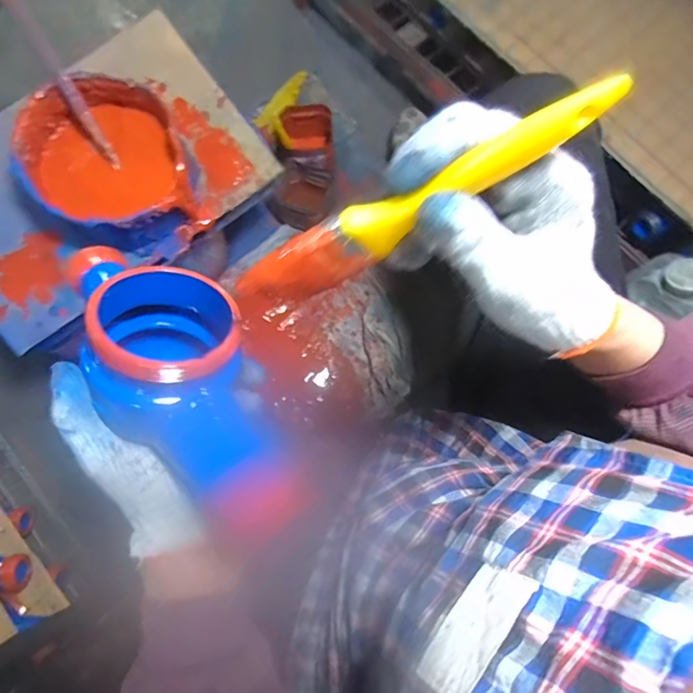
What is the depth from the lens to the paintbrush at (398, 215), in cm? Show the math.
Edges: (250, 295), (632, 77)
Actual size across the line of sight ≈ 19.6 cm
Size in pixels = √((632 − 250)² + (295 − 77)²) = 440 px
Focal length ≈ 480 px
Depth = focal length × actual size ÷ size in pixels = 480 × 19.6 ÷ 440 = 21.4 cm
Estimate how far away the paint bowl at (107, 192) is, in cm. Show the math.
Edges: (9, 163), (192, 163)
Actual size across the line of sight ≈ 20.4 cm
Size in pixels = 192 − 9 = 183 px
Depth = focal length × actual size ÷ size in pixels = 480 × 20.4 ÷ 183 = 53.5 cm
